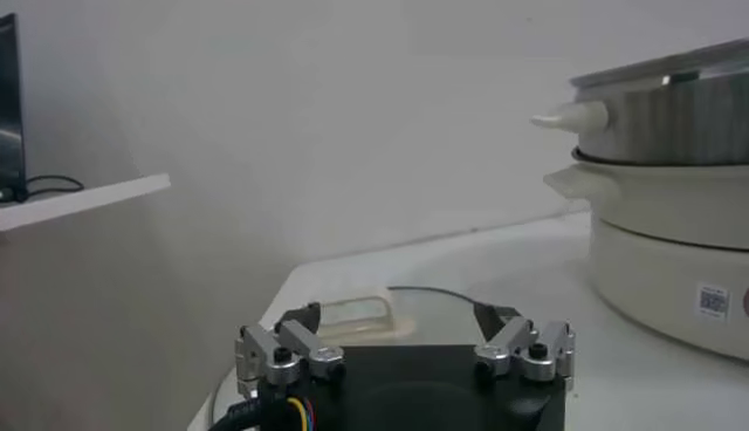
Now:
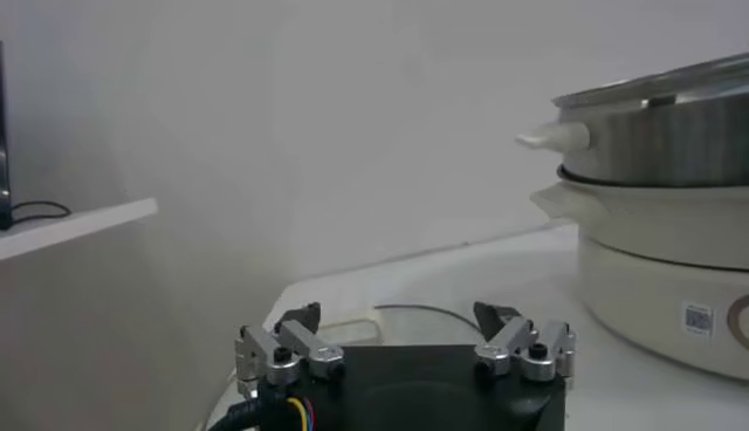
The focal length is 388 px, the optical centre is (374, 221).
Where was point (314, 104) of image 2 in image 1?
[325, 85]
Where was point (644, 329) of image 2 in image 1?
[655, 312]
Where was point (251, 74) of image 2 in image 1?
[263, 53]
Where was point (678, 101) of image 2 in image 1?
[701, 76]
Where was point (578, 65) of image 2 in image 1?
[595, 50]
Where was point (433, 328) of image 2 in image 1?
[441, 309]
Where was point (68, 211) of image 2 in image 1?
[81, 186]
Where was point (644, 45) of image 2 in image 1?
[664, 30]
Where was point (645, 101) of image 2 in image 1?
[666, 77]
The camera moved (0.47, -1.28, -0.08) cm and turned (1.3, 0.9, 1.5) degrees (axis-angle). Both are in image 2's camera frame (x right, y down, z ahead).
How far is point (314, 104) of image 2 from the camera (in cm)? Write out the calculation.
In image 1: (325, 85)
Lens distortion: small
Corrected for the turn = (325, 85) rotated by (-1.3, -0.9, -1.5) degrees = (316, 96)
Shift in y = 96 − 104 = -8 px, too small to triangulate
Estimated depth ≈ 63.8 cm
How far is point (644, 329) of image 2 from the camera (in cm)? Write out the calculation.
In image 1: (655, 312)
Lens distortion: small
Corrected for the turn = (655, 312) rotated by (-1.3, -0.9, -1.5) degrees = (650, 313)
Shift in y = 313 − 329 = -16 px
Pixels from centre = 313 − 221 = 92 px
Depth = (focal length × move down − pixels from centre × move ahead) ÷ shift = (388 × (-1.28) − 92 × (-0.08)) ÷ (-16) = (-496.64 − (-7.36)) ÷ (-16) = -489.28 ÷ (-16) = 30.6 cm
